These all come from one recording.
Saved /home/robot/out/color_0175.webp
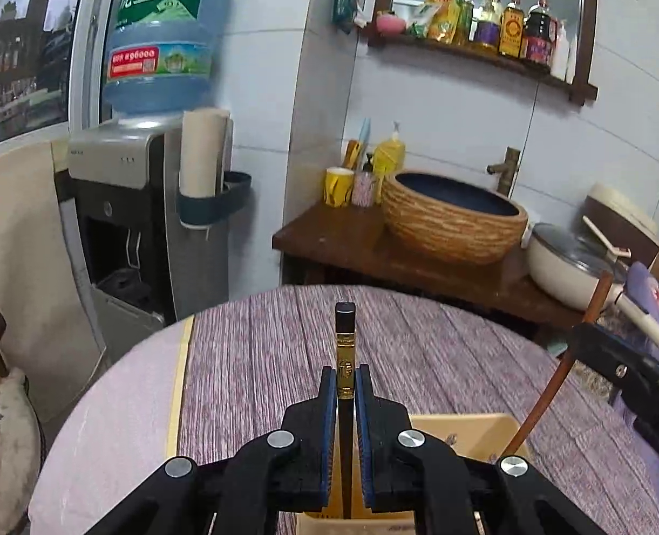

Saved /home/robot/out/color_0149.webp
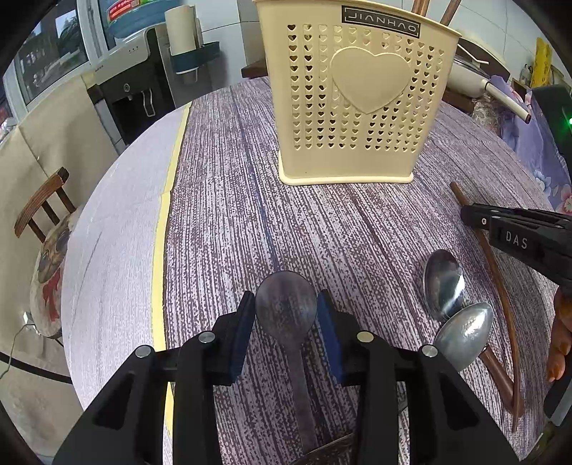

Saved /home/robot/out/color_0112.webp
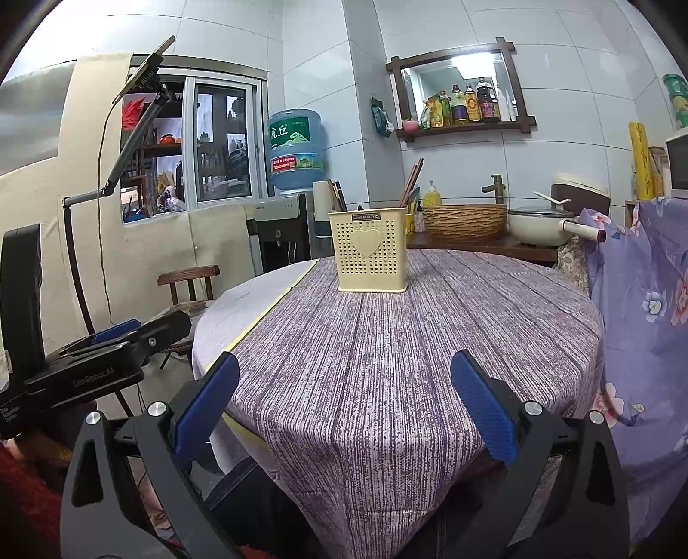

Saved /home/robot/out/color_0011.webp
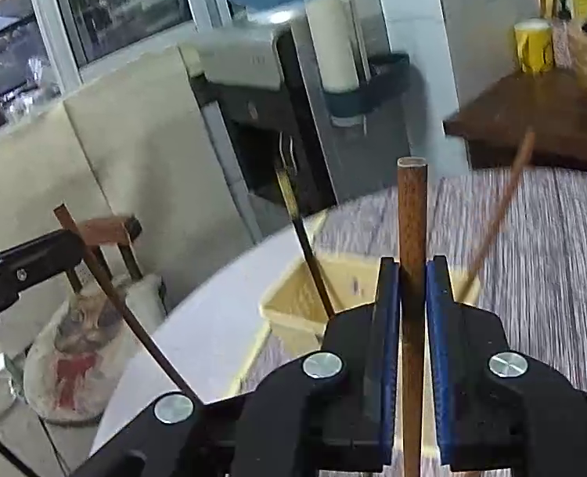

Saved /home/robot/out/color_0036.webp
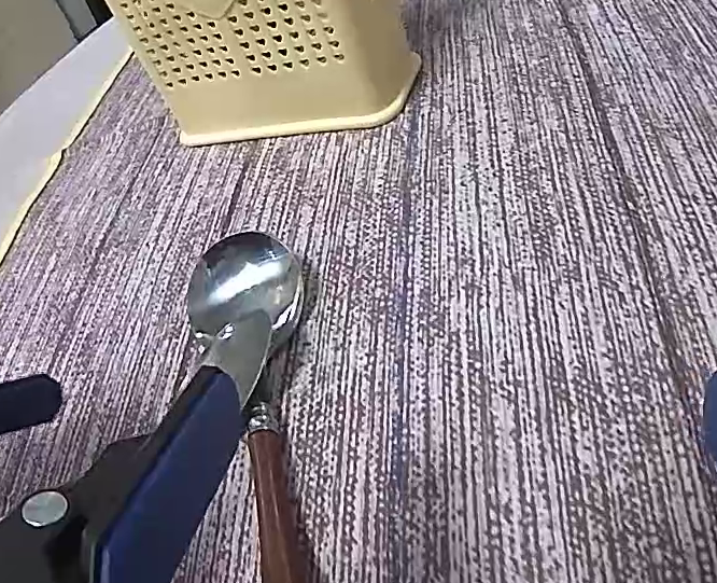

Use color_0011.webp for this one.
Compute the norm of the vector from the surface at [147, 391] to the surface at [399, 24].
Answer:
It comes to 0.818 m.
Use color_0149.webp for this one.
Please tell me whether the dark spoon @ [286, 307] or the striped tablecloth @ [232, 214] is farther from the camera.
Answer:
It would be the striped tablecloth.
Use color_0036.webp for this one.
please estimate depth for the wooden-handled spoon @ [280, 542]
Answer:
Looks like 0.173 m.
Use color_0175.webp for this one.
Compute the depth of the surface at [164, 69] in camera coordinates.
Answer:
Around 0.512 m.
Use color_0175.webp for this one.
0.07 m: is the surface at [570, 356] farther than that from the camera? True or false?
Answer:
true
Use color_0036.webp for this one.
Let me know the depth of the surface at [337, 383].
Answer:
Estimated at 0.213 m.
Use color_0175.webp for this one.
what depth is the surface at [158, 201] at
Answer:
Its depth is about 0.579 m.
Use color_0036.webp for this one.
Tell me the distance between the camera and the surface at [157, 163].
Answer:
Depth: 0.352 m.
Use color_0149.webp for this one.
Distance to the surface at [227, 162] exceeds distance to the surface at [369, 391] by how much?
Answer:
Looks like 0.165 m.
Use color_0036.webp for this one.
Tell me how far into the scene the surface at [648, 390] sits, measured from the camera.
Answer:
Maybe 0.170 m.
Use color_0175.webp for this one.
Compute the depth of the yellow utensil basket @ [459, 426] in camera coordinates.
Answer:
I'd say 0.185 m.
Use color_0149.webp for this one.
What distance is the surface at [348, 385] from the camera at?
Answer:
The surface at [348, 385] sits about 0.065 m away.
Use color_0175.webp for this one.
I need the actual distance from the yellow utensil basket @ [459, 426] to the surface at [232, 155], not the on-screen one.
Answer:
roughly 0.777 m
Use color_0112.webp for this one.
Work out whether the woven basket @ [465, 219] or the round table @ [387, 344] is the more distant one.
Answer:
The more distant is the woven basket.
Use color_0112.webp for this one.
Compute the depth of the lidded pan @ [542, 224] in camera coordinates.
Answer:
Maybe 0.689 m.
